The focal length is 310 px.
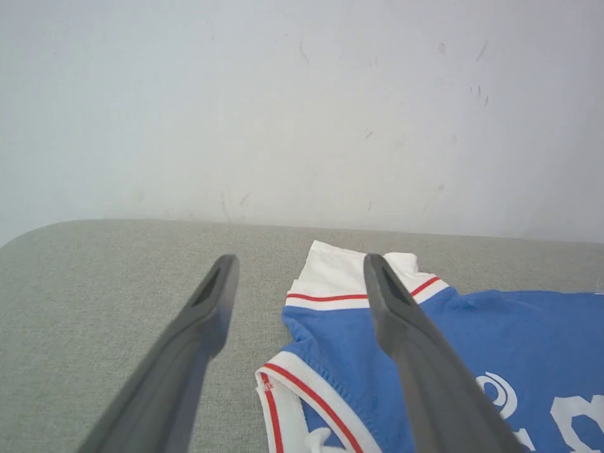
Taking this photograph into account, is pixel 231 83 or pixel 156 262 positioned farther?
pixel 231 83

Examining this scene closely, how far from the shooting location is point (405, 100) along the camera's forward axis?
476 mm

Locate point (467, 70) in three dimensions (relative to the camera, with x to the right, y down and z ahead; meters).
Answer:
(0.252, -0.237, 0.454)

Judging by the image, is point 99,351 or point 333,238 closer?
point 99,351

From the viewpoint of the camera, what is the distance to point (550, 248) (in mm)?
446

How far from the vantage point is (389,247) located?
41.6cm

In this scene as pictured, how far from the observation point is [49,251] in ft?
1.24

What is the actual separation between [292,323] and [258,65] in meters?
0.36

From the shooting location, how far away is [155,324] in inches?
10.68

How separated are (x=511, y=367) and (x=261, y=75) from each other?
0.46 metres

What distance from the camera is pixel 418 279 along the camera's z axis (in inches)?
12.91

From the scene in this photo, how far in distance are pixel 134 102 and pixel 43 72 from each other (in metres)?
0.13

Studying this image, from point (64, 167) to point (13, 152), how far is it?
0.08 metres

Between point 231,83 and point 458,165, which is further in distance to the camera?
point 458,165

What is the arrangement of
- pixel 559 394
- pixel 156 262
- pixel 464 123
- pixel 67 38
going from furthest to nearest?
pixel 464 123, pixel 67 38, pixel 156 262, pixel 559 394

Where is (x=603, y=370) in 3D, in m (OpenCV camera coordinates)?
(0.260, 0.124, 0.251)

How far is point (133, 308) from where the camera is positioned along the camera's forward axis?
11.33 inches

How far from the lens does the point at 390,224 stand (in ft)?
1.98

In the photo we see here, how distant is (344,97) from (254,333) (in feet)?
1.21

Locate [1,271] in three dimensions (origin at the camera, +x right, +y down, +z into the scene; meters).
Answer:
(-0.333, 0.050, 0.343)

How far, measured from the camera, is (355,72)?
45.1 cm

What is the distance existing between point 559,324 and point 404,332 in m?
0.33

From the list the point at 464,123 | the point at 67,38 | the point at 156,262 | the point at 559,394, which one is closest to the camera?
the point at 559,394
